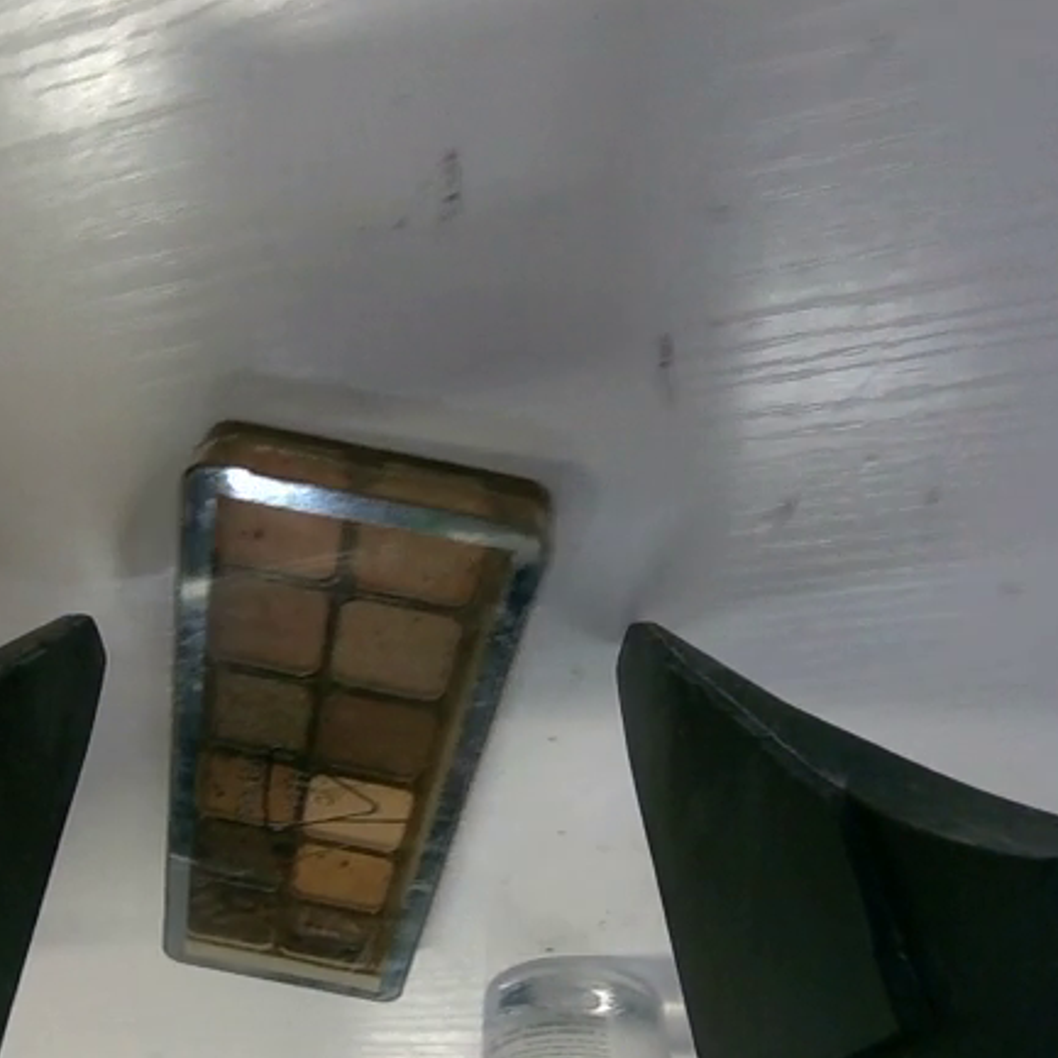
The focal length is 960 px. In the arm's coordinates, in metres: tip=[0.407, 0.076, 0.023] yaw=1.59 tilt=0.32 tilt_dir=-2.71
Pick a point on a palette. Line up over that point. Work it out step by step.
Palette: pixel (343, 736)
Spot straight below the gripper: (356, 637)
Gap right in the image ≈ -0.002 m
Gap up in the image ≈ -0.023 m
Image right, in the arm's axes = (cos(yaw), sin(yaw)) = (cos(1.59), sin(1.59)) = (-0.019, 1.000)
Image up, in the arm's axes = (-sin(yaw), cos(yaw)) = (-1.000, -0.019)
Move = gap right * image right + gap up * image up = -0.002 * (-0.019, 1.000) + (-0.023) * (-1.000, -0.019) = (0.023, -0.002) m
New position = tip + move = (0.407, 0.076) + (0.023, -0.002) = (0.430, 0.074) m
Distance to move = sqrt(0.023^2 + (-0.002)^2) = 0.023 m
Already lined up (within 0.02 m)? 0.023 >= 0.02, so no
